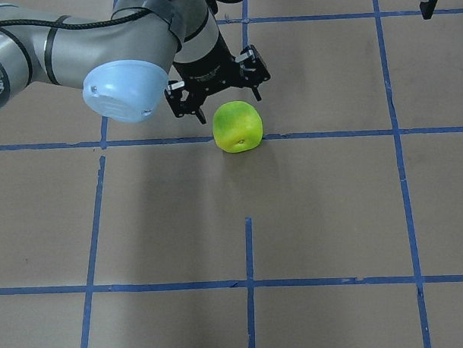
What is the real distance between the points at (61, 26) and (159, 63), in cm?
10.4
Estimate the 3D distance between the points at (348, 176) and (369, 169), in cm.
3.7
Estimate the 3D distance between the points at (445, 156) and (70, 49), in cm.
60.9
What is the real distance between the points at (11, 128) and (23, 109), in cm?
4.3
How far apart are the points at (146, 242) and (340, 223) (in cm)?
30.1
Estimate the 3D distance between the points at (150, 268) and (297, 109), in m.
0.35
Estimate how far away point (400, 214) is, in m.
0.82
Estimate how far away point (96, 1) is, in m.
1.03
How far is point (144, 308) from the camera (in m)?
0.78
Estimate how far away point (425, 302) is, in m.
0.76
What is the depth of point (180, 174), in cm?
86.4
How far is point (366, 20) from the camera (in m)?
0.96
